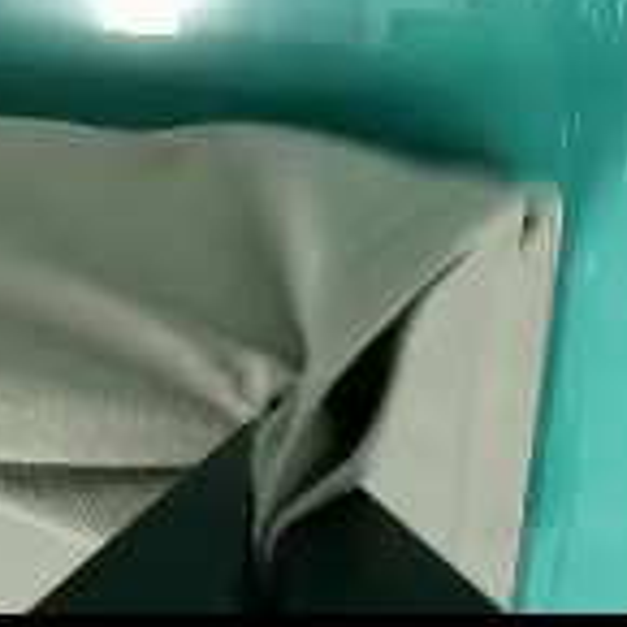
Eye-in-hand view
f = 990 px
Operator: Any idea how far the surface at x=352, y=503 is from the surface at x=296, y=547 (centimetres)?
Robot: The segment joining the surface at x=352, y=503 and the surface at x=296, y=547 has a length of 1.2 centimetres.
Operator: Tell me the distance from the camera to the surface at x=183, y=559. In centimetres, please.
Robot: Seen from the camera, the surface at x=183, y=559 lies at a depth of 11.5 centimetres.
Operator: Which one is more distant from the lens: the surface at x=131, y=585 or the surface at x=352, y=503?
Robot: When the surface at x=131, y=585 and the surface at x=352, y=503 are compared by camera distance, the farther is the surface at x=352, y=503.
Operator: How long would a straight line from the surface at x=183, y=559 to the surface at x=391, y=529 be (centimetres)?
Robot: The distance separating the surface at x=183, y=559 and the surface at x=391, y=529 is roughly 2.7 centimetres.
